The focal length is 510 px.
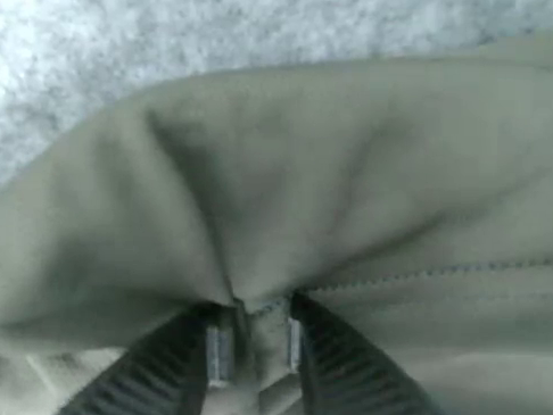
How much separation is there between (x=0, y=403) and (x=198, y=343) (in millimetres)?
59

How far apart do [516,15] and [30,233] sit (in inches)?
4.05

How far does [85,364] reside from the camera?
11.9 centimetres

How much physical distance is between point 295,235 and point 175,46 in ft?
0.148

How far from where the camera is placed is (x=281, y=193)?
106mm

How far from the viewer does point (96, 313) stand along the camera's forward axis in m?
0.114

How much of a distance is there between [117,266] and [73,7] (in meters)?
0.052

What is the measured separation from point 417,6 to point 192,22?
1.63 inches

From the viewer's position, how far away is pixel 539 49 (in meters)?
0.098

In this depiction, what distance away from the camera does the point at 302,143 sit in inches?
3.94

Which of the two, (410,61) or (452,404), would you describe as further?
(452,404)

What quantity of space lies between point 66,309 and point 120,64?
0.178 feet

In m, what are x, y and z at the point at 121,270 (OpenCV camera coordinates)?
(-0.034, 0.014, 0.112)

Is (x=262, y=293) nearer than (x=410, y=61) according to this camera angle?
No

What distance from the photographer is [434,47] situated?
10.0cm

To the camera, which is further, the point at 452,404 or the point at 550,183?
the point at 452,404

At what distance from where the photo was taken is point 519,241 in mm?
115

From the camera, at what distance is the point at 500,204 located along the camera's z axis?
0.110 meters

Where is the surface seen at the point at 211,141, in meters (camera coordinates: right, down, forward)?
(-0.013, -0.013, 0.099)

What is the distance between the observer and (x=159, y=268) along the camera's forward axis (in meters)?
0.112

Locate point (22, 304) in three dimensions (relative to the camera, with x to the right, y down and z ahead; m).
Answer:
(-0.054, 0.020, 0.106)
